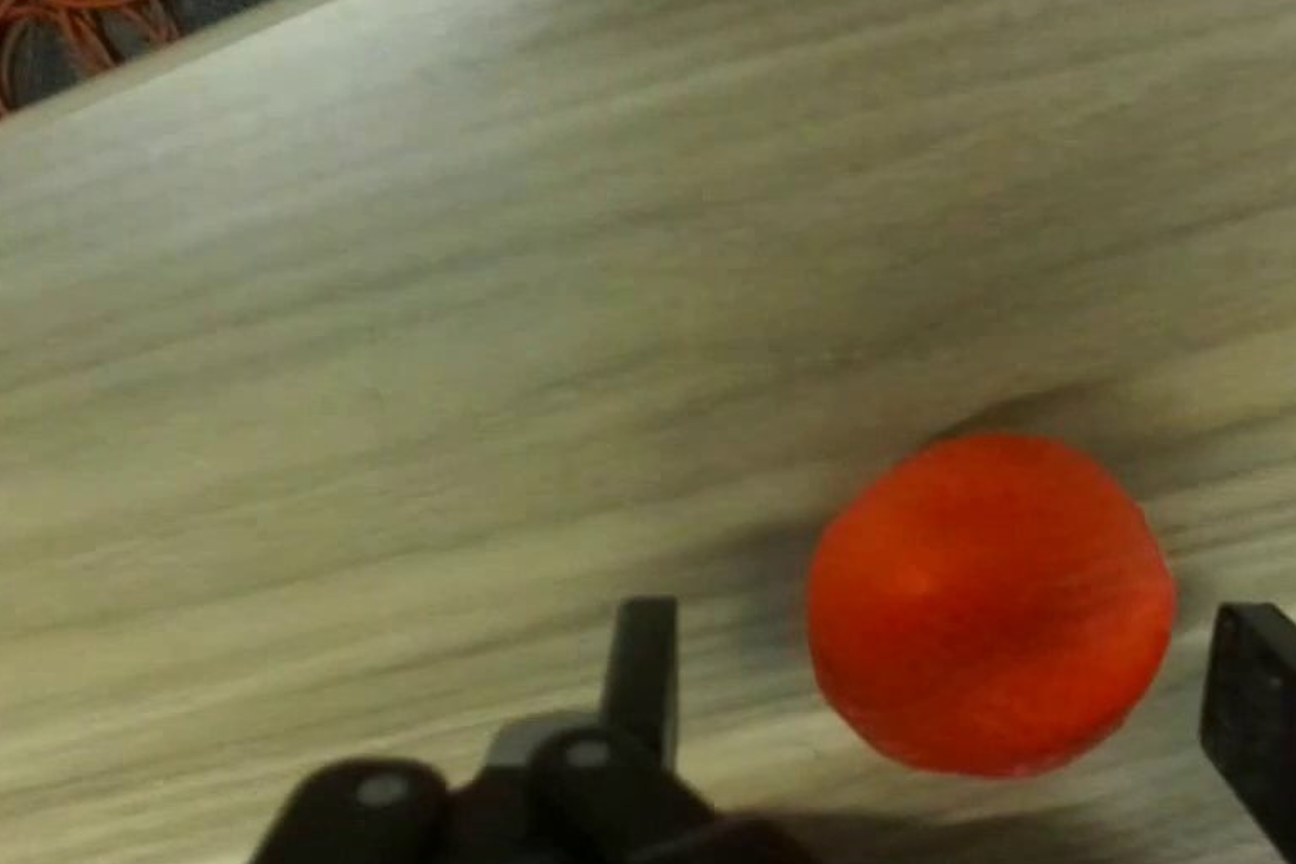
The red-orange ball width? I'd estimate 1.7 inches.
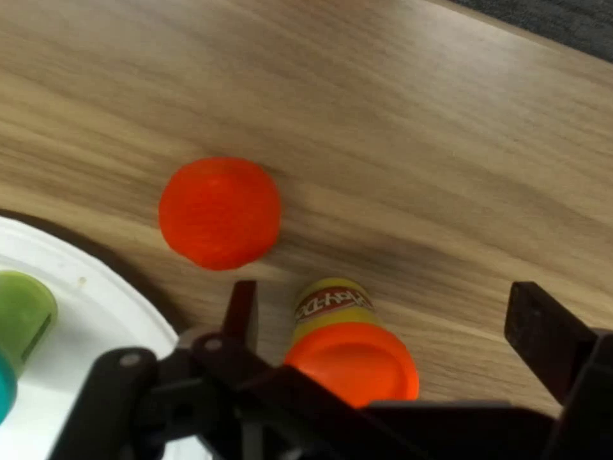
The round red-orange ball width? I'd estimate 1.7 inches.
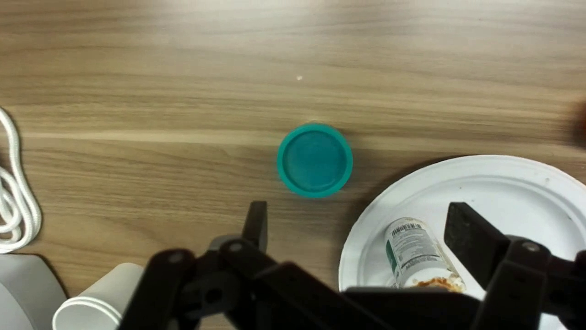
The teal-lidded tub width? I'd estimate 2.0 inches.
